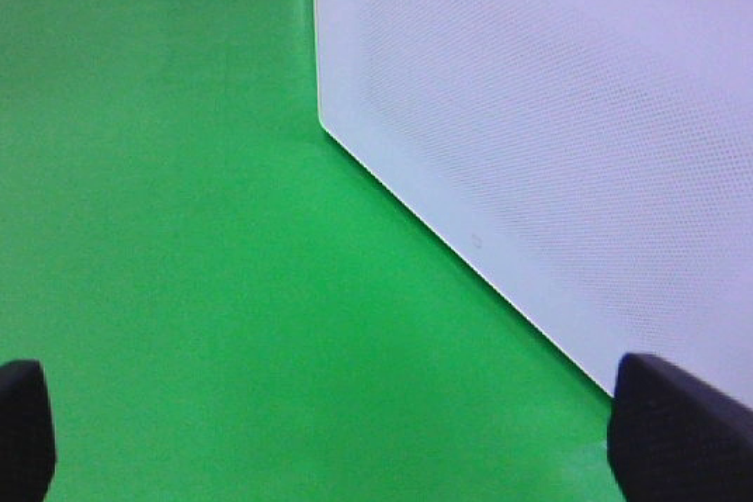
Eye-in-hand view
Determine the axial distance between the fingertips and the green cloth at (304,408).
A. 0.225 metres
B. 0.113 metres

A

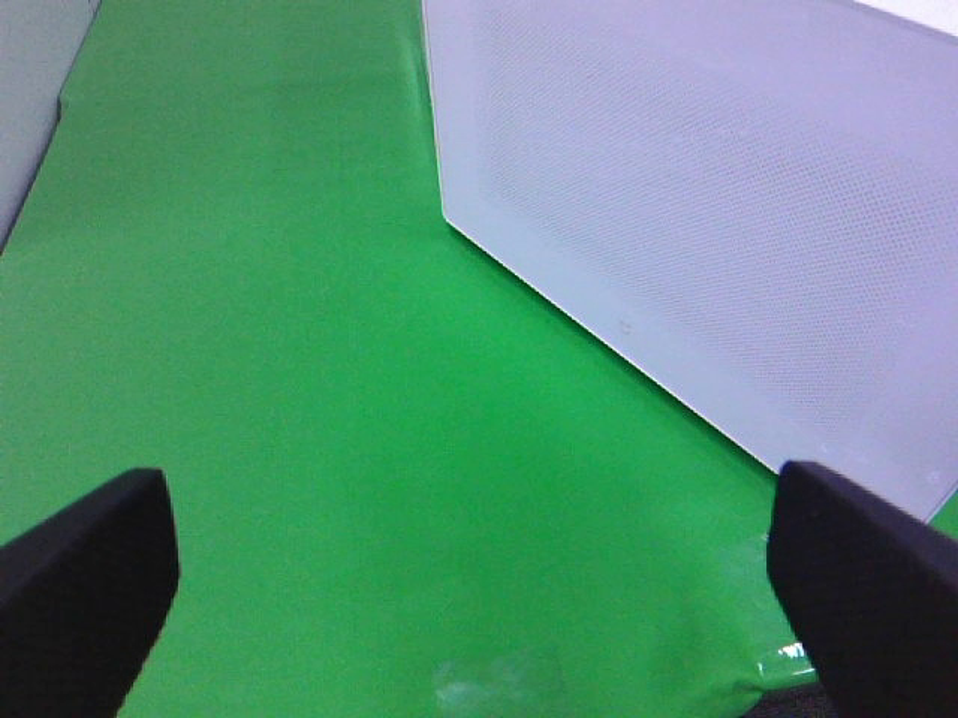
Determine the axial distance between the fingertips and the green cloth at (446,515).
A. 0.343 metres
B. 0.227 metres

B

